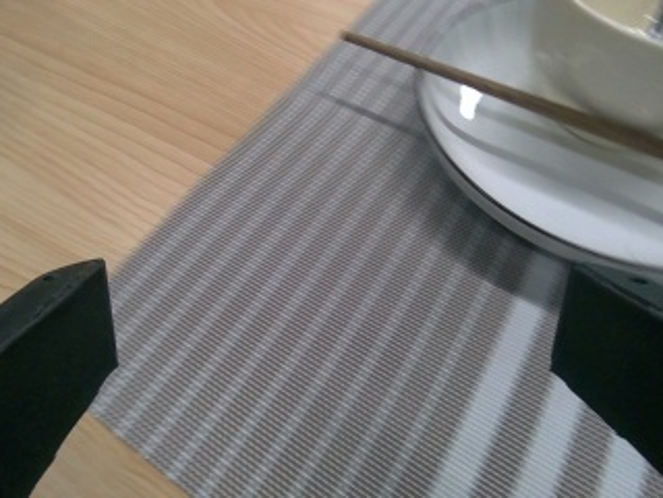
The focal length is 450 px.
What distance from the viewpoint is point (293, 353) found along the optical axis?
17.6 cm

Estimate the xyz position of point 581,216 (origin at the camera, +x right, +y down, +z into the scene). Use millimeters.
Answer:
(108, -14, 206)

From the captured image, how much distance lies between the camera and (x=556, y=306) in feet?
0.626

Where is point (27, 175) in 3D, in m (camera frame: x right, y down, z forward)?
(-0.158, -0.038, 0.221)

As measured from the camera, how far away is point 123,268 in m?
0.193

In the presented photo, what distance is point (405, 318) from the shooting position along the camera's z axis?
0.608ft

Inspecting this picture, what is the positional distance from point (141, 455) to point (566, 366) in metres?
0.138

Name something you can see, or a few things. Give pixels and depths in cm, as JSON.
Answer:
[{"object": "plate", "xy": [556, 196], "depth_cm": 21.2}]

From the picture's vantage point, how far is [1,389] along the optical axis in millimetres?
54

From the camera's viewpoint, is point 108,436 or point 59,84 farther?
point 59,84

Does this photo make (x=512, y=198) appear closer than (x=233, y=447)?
No

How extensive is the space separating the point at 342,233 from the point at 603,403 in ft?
0.444

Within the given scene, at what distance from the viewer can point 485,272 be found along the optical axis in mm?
198

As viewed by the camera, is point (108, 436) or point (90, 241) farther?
point (90, 241)

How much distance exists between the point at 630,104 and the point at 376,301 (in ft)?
0.408

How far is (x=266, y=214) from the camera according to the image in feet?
0.692

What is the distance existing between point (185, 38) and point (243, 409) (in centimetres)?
23.9

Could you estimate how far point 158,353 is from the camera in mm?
173
